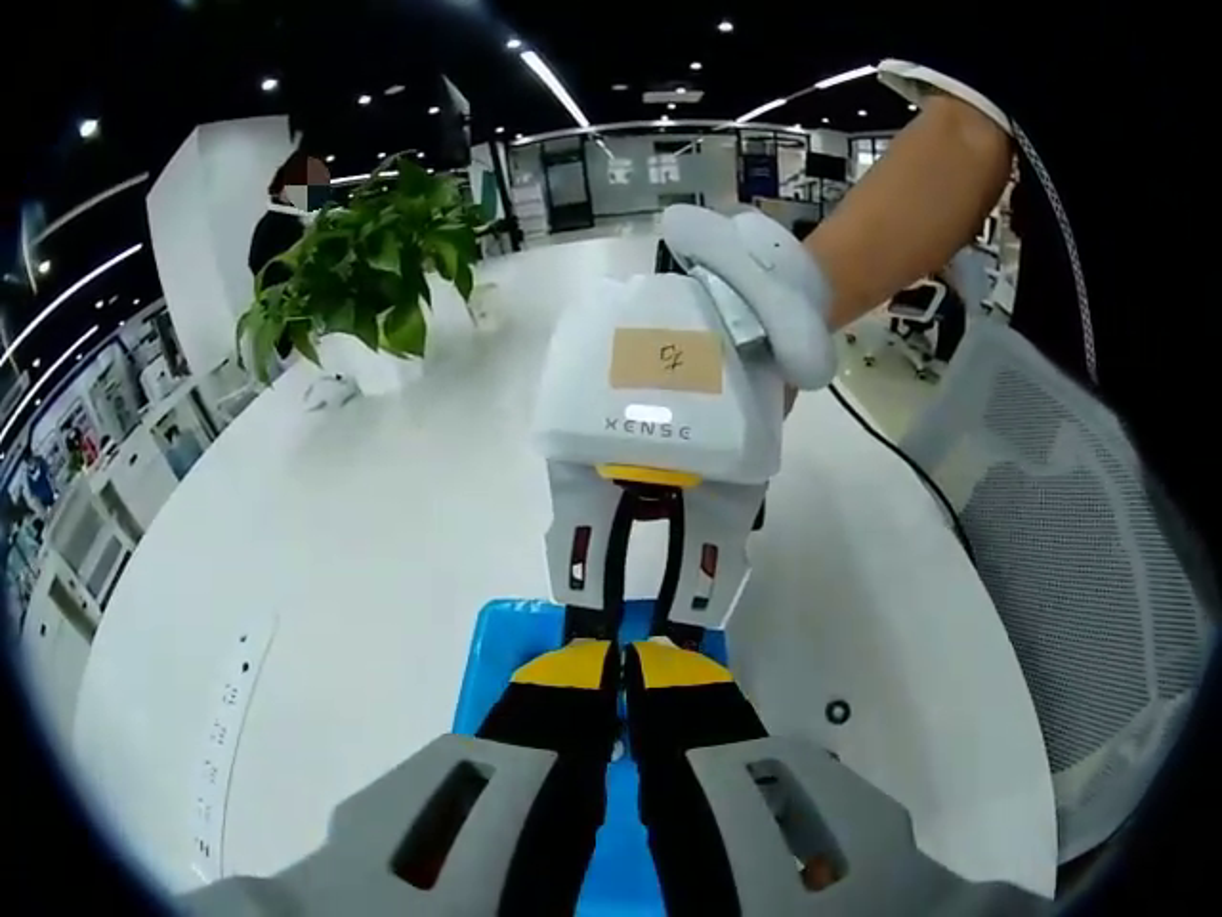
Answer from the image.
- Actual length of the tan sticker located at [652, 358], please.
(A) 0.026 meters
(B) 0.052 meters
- (A) 0.026 meters
